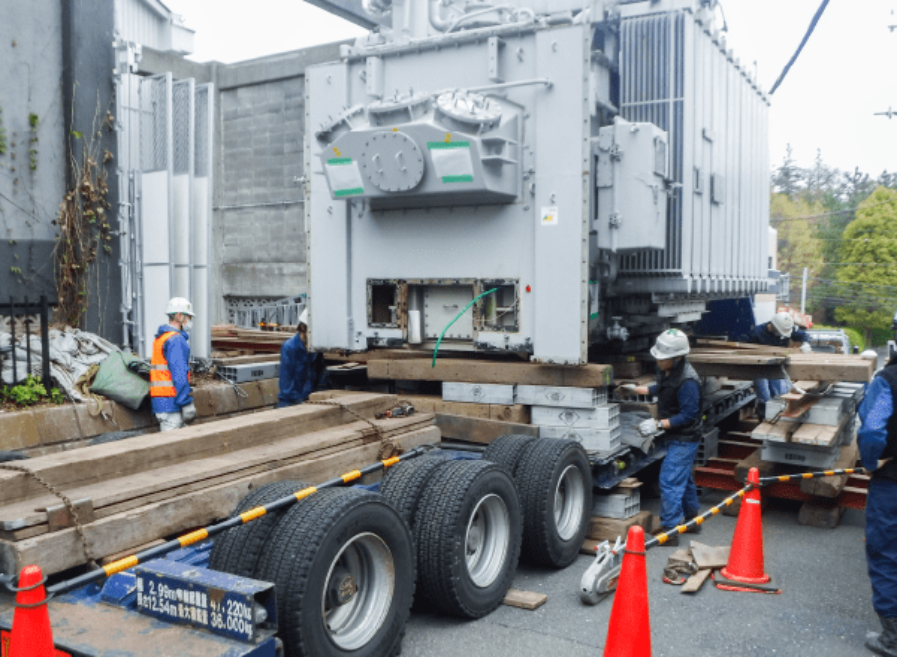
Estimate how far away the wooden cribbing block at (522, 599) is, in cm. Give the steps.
Endpoints: (505, 596), (545, 603)
Actual span ~ 25.8 cm
Apparent span = sqrt((545 - 505)**2 + (603 - 596)**2) = 41 px
Focal length ~ 820 px
Depth = focal length * actual span / apparent span = 820 * 25.8 / 41 = 516.0 cm
